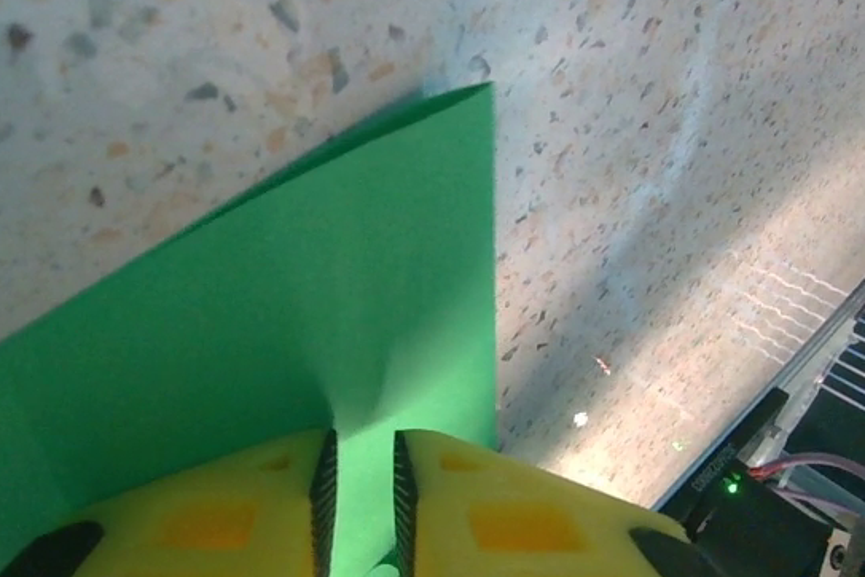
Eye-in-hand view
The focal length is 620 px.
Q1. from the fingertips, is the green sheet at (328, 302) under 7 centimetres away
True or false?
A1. True

